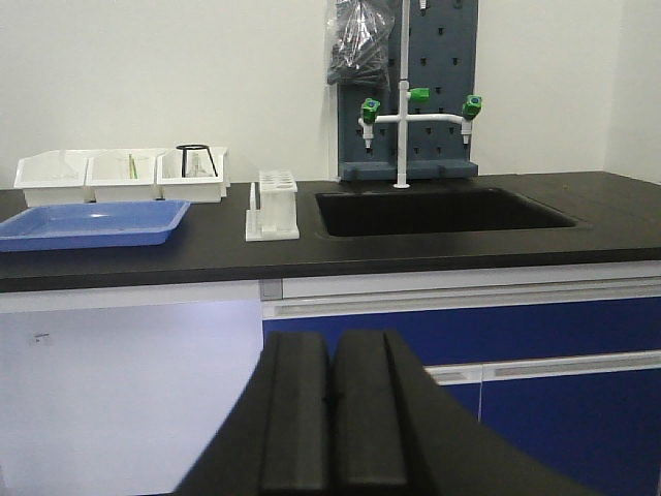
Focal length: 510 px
Is point (183, 340) less than 3 m out from the lens? (yes/no)
Yes.
What's the range from the camera to point (341, 221) (m)?
About 1.35 m.
Which is the closer of the two, point (425, 360) or point (508, 462)?
Point (508, 462).
How do point (220, 81) and point (419, 423) compare, which is closer to the camera?
Point (419, 423).
